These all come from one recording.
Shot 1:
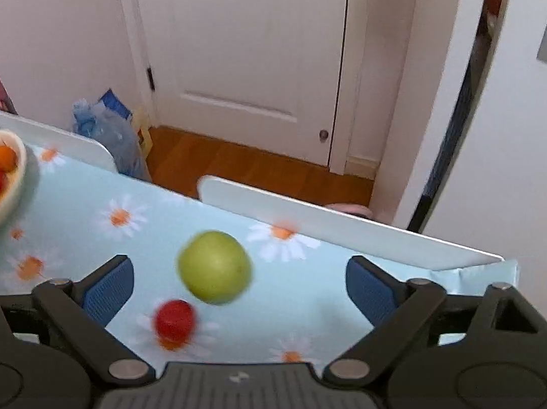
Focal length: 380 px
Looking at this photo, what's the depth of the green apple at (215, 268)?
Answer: Approx. 10.0 inches
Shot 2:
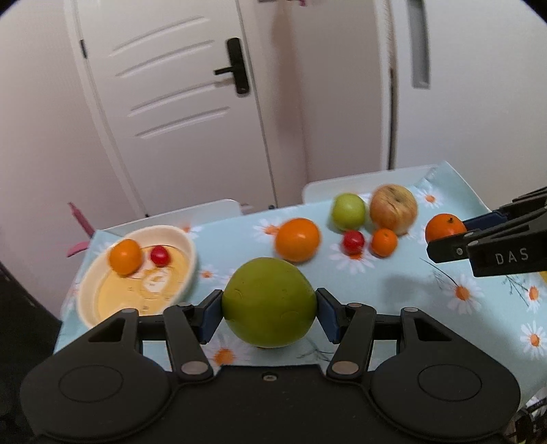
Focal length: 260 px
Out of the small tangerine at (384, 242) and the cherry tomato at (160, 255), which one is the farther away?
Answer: The cherry tomato
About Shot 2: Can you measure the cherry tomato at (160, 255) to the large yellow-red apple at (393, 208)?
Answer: Approx. 12.8 inches
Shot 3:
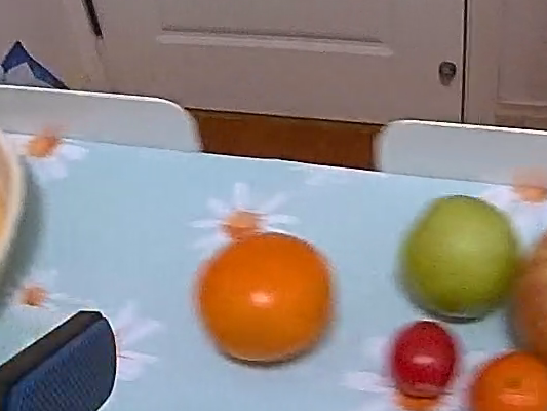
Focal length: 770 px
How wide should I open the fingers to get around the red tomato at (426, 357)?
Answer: Approx. 1.1 inches
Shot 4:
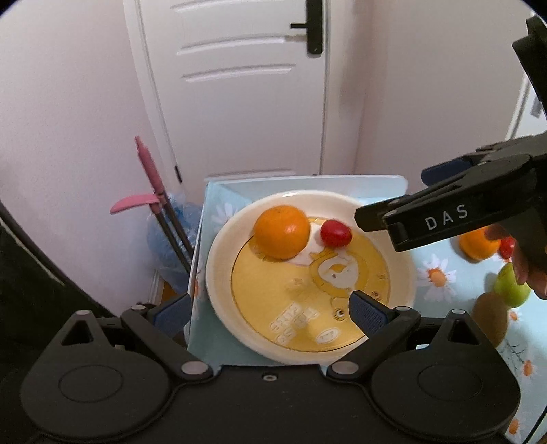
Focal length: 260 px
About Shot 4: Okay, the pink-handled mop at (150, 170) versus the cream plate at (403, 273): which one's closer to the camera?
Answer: The cream plate
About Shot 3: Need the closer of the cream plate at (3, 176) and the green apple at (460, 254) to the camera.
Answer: The green apple
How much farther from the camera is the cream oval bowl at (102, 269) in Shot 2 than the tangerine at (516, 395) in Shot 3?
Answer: 2.7 inches
